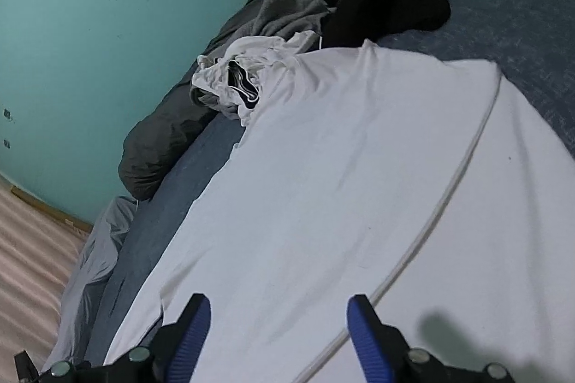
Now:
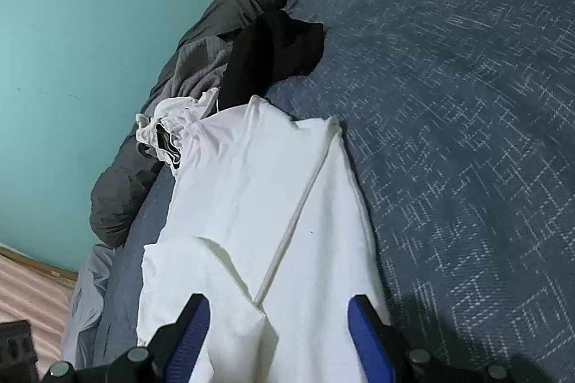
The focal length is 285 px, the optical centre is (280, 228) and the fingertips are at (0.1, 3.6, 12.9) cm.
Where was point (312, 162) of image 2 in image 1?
[484, 99]
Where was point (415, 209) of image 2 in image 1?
out of view
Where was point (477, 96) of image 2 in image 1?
out of view
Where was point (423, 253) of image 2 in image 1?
out of view
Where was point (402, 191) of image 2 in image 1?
out of view
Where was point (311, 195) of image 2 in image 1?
[486, 133]
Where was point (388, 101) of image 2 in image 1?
[551, 62]
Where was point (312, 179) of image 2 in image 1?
[485, 116]
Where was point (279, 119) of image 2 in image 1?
[416, 58]
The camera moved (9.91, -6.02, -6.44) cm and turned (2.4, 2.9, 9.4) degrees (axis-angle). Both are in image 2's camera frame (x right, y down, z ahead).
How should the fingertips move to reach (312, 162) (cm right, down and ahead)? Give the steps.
Same point in image 1: (484, 99)
Lens distortion: too large to triangulate
Depth: about 23.2 cm
Right of the camera: about 2.7 cm
Down from the camera: about -5.5 cm
From the fingertips = (right, down, depth) - fingertips = (2.7, -5.5, 23.2) - (0.1, 3.6, 12.9) = (2.6, -9.1, 10.3) cm
Would closing now pinch that exact spot? no
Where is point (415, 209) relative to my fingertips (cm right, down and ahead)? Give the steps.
Same point in image 1: out of view, so can't triangulate
Depth: about 14.5 cm
Right of the camera: about 7.5 cm
Down from the camera: about -1.1 cm
From the fingertips = (right, down, depth) - fingertips = (7.5, -1.1, 14.5) - (0.1, 3.6, 12.9) = (7.4, -4.7, 1.6) cm
Would closing now pinch that exact spot? no
